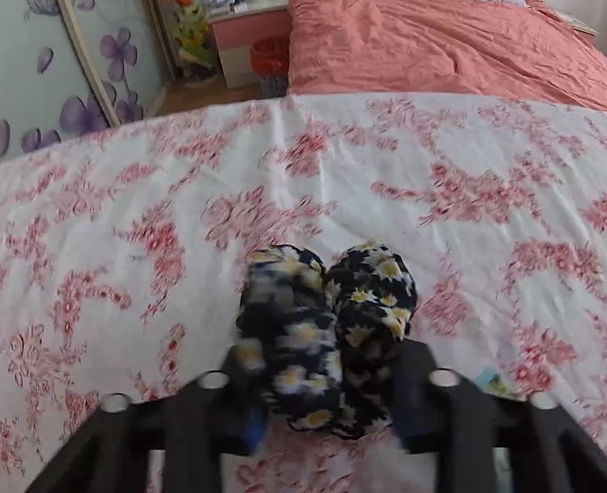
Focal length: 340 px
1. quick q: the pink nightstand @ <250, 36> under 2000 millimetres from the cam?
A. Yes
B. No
A
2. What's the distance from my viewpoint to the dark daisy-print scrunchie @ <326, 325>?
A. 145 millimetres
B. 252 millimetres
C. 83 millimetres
C
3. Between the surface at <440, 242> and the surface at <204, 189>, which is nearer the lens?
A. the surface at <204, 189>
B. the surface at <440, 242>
B
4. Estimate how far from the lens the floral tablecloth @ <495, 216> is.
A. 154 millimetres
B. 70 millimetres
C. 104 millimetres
A
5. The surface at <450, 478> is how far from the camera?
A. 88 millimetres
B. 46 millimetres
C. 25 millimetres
B
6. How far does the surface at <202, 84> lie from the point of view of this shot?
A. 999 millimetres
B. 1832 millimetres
B
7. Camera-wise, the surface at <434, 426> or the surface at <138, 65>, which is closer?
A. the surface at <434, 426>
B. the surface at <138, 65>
A
